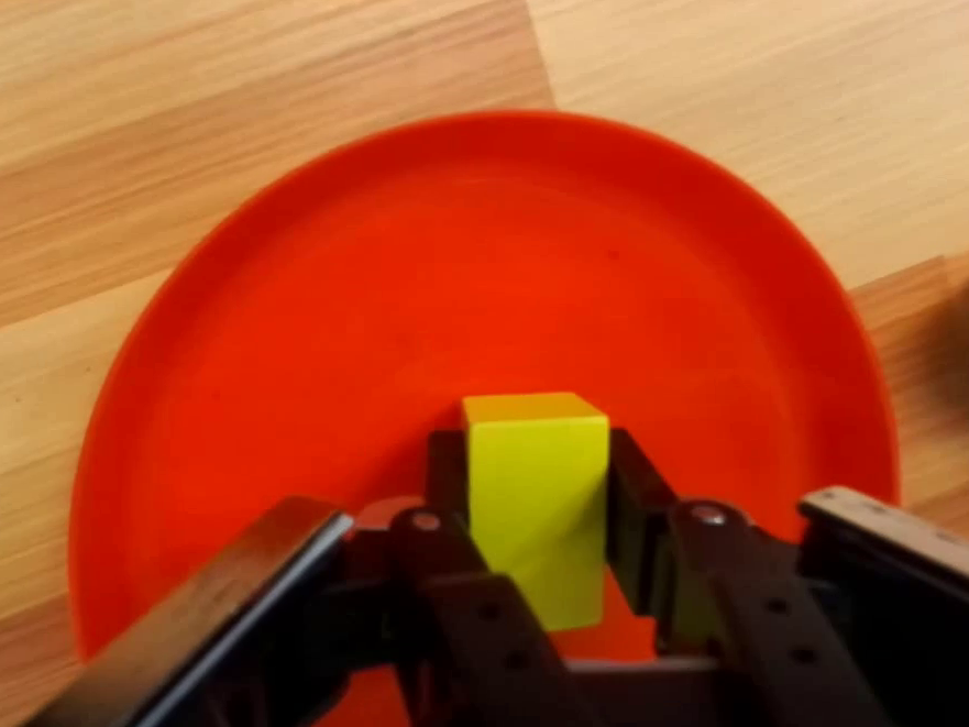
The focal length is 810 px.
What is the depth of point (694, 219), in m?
0.18
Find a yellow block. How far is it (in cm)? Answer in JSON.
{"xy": [538, 434], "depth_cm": 15.6}
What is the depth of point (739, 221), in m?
0.17
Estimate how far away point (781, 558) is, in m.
0.13
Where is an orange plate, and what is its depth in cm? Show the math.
Location: (509, 250)
Endpoints: (94, 415), (841, 291)
Apparent size = sqrt((841 - 94)**2 + (415 - 291)**2) = 757 px
Real size ~ 15.9 cm
Depth = focal length * real size / apparent size = 810 * 15.9 / 757 = 17.0 cm
